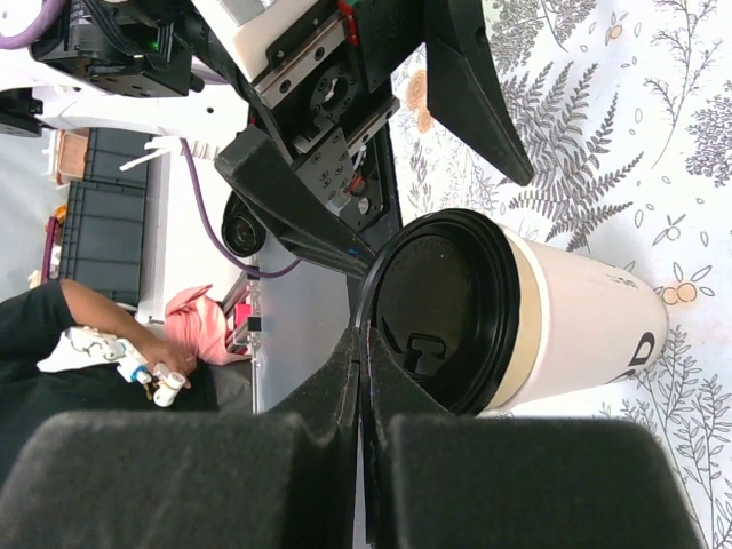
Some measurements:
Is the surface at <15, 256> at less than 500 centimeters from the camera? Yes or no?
Yes
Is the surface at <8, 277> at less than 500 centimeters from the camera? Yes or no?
Yes
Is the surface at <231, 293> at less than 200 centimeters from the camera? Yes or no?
Yes
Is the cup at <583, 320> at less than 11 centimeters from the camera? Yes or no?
No
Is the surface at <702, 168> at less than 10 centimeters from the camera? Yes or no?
No
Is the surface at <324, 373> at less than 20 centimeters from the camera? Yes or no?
Yes
